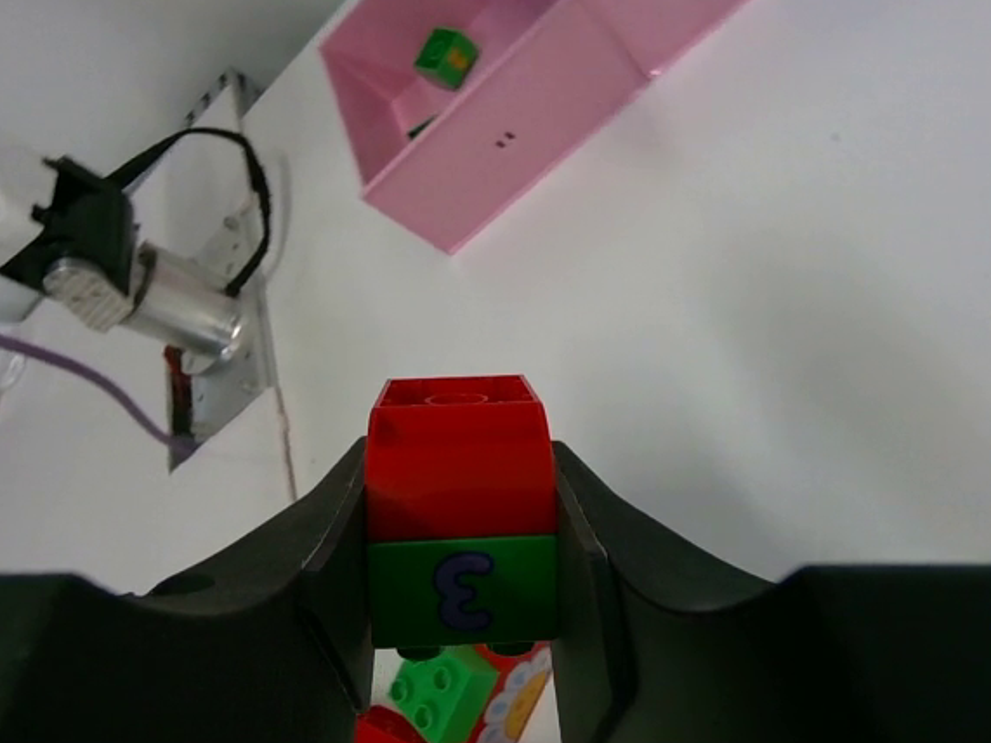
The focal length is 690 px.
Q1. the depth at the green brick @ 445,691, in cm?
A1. Depth: 25 cm.

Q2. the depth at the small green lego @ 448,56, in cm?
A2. Depth: 44 cm.

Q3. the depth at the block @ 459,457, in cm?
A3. Depth: 11 cm.

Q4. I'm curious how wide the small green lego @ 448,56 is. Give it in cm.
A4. 3 cm wide.

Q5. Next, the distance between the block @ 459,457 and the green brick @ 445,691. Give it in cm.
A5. It comes to 18 cm.

